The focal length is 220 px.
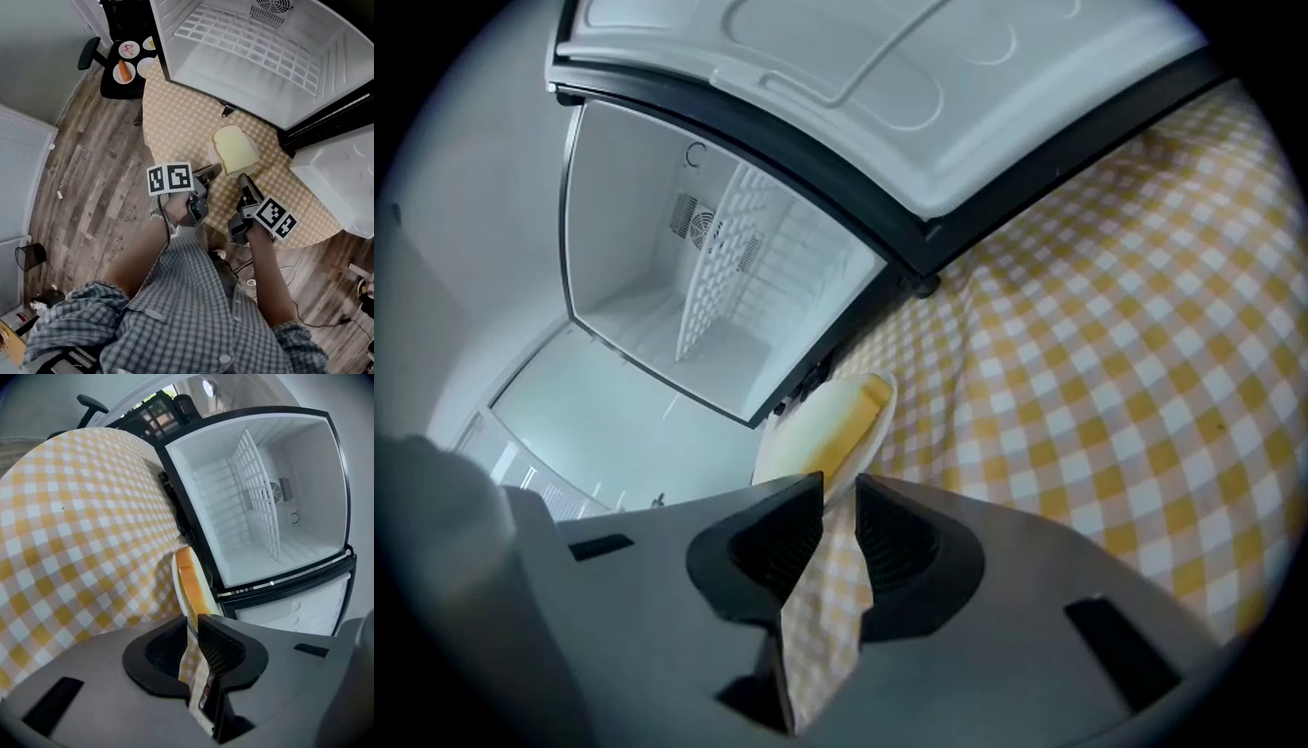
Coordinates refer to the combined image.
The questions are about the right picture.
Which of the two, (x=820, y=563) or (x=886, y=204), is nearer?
(x=886, y=204)

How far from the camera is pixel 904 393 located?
0.519 feet

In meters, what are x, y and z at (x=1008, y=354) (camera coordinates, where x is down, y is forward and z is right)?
(-0.008, 0.100, 0.087)

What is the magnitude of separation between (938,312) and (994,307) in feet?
0.174

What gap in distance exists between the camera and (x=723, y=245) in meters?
0.258

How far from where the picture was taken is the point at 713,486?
1163 millimetres

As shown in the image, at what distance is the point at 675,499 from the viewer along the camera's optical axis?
98.3 cm

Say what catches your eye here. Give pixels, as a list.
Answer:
- toast [827,425]
- tablecloth [819,616]

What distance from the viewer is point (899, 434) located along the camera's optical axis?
5.65 inches

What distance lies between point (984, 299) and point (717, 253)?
0.314m

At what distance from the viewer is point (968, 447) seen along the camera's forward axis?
0.097 meters

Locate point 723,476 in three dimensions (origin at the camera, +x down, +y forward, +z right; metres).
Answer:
(0.690, 1.236, -0.759)

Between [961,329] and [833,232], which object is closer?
[961,329]

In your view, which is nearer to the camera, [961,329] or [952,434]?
[952,434]

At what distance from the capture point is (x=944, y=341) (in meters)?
0.148

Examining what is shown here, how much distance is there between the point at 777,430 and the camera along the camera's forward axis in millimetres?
422

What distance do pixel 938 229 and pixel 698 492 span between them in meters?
1.577

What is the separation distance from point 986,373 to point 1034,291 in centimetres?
5.6
